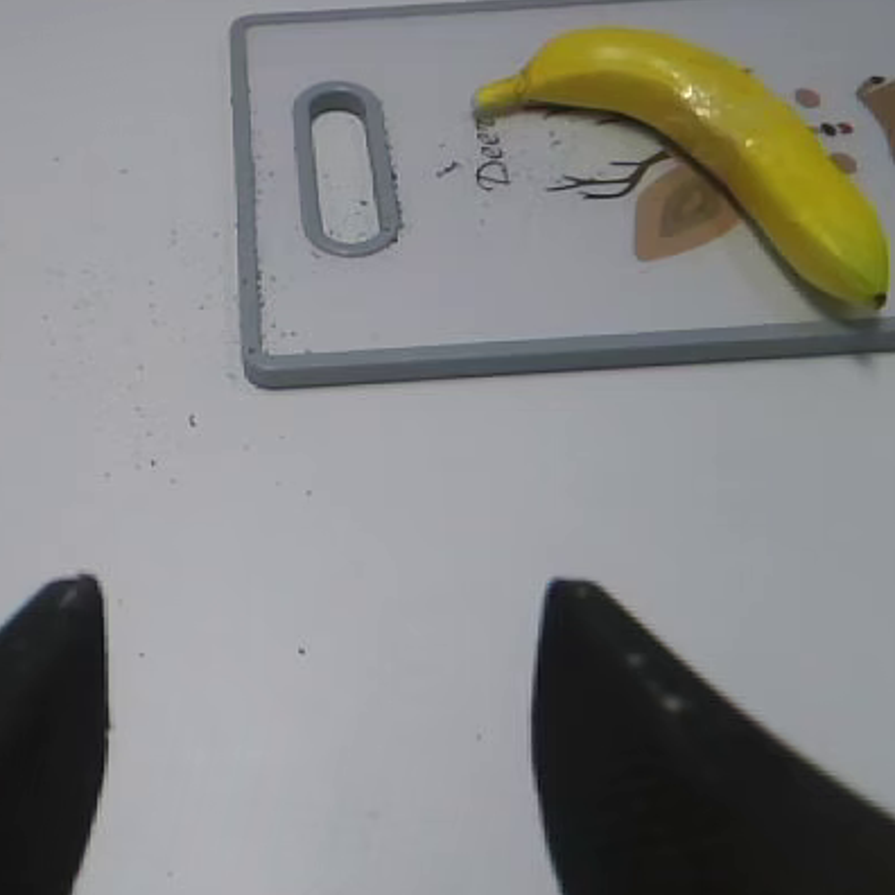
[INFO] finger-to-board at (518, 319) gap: 328mm.
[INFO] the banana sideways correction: 166mm to the right.
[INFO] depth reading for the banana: 457mm.
